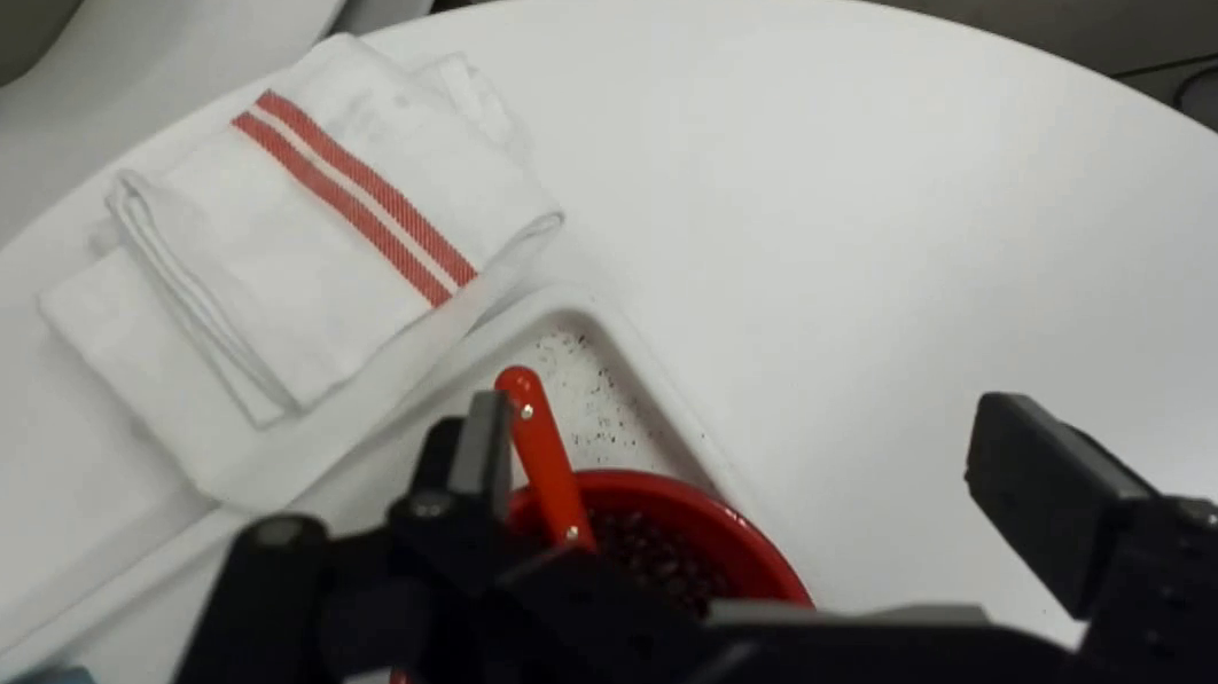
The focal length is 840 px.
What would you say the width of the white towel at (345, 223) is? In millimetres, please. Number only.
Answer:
208
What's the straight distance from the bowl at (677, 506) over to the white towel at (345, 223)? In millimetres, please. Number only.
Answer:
181
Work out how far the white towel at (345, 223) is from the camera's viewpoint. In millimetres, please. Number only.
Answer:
358
